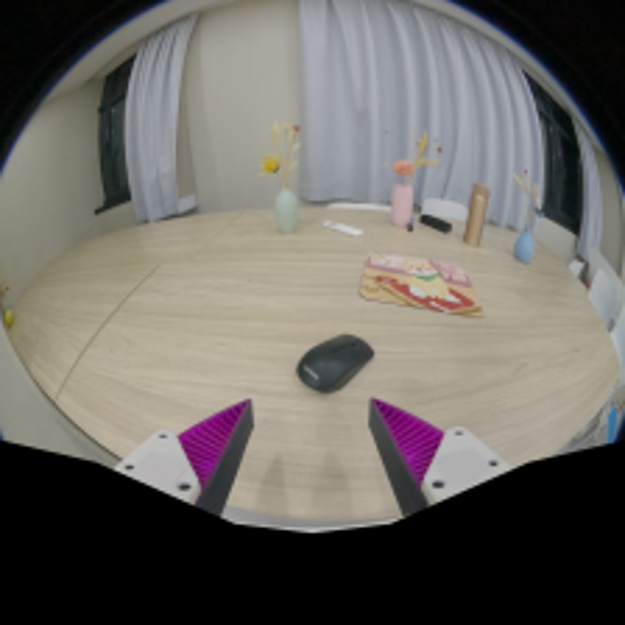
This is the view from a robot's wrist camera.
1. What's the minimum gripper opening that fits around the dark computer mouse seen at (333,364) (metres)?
approx. 0.05 m
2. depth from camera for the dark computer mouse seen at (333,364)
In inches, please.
approx. 11 in
